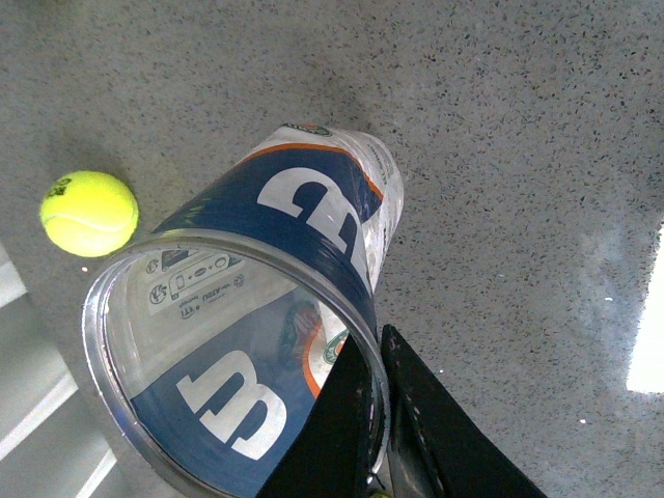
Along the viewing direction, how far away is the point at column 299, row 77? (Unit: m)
0.279
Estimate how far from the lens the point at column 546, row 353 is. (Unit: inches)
12.6
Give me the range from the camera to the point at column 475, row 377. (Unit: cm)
34.3
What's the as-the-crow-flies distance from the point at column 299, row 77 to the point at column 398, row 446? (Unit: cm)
25.8
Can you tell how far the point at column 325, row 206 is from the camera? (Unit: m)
0.101
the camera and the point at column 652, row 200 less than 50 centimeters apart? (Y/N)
Y.
